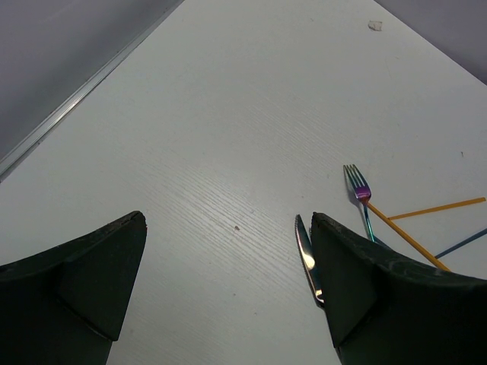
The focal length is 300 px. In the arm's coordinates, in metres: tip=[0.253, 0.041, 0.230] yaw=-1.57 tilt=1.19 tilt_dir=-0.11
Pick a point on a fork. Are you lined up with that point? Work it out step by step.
Fork: pixel (362, 192)
Spot straight below the gripper: (185, 251)
Gap right in the image ≈ 0.236 m
Gap up in the image ≈ 0.084 m
Image right, in the arm's axes = (cos(yaw), sin(yaw)) = (cos(-1.57), sin(-1.57)) = (0.001, -1.000)
Image up, in the arm's axes = (-sin(yaw), cos(yaw)) = (1.000, 0.001)
Move = gap right · image right + gap up · image up = 0.236 · (0.001, -1.000) + 0.084 · (1.000, 0.001) = (0.084, -0.236) m
New position = tip + move = (0.253, 0.041) + (0.084, -0.236) = (0.337, -0.195) m
Distance to move = √(0.084² + (-0.236)²) = 0.251 m
Lined up (within 0.02 m)? 0.251 ≥ 0.02, so no
